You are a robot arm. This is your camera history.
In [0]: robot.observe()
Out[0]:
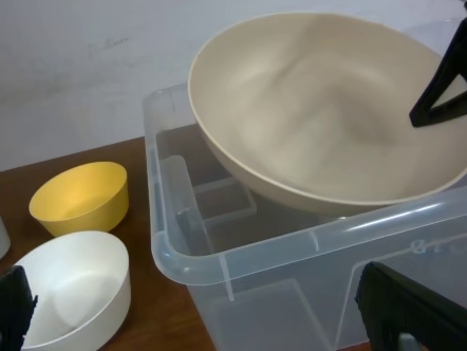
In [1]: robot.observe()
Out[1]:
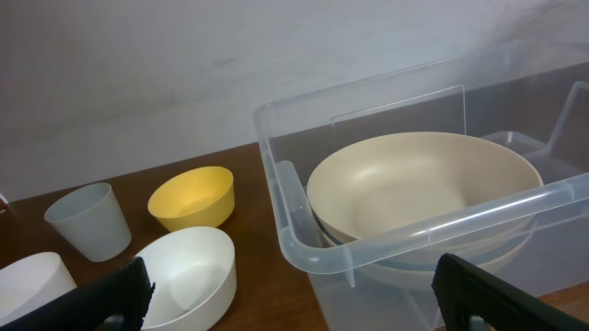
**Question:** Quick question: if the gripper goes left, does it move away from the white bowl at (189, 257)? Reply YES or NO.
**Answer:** NO

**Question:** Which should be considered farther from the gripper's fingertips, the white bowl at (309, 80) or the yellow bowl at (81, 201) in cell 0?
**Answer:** the yellow bowl

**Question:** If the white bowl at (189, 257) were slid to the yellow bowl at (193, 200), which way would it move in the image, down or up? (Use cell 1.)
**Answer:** up

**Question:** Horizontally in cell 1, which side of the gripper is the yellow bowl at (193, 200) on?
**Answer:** left

